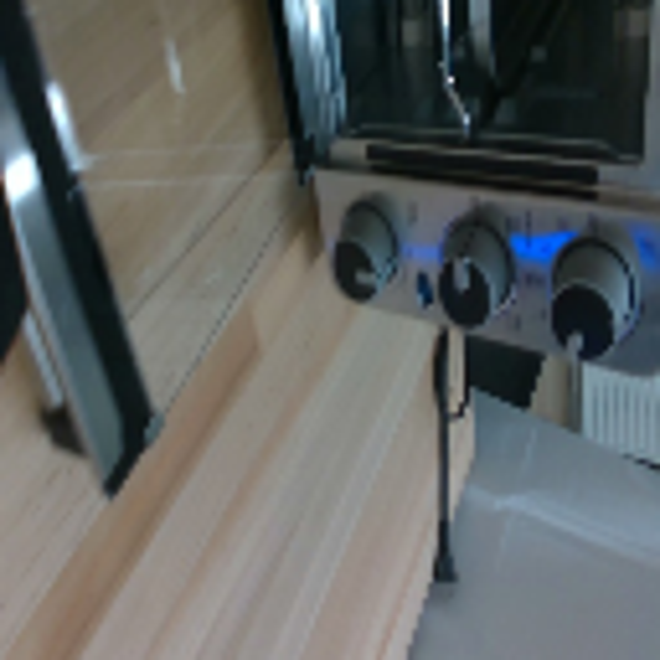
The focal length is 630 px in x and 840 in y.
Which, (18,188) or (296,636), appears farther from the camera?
(296,636)

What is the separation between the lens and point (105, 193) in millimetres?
268

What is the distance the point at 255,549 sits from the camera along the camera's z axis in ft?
1.340

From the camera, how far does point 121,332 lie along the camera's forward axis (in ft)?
0.766

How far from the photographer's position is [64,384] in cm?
21.6

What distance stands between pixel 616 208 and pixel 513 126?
0.062 meters

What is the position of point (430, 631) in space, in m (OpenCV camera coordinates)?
(0.109, 0.249, 0.703)

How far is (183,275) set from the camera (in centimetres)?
31.2

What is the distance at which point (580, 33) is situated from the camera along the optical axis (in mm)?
365

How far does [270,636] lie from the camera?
0.437m

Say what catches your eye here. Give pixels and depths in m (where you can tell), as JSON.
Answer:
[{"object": "dark slanted bar", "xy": [79, 286], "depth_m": 0.215}, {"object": "thin cable", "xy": [446, 466]}]

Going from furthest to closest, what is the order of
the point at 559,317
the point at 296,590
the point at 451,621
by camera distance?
the point at 451,621 > the point at 296,590 > the point at 559,317

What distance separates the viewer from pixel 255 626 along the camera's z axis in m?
0.419

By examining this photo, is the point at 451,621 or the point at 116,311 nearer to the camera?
the point at 116,311

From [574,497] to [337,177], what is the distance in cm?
56.1

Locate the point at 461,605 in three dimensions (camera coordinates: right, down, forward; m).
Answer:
(0.146, 0.232, 0.716)

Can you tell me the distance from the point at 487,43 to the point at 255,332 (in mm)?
174

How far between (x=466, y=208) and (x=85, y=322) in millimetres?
191
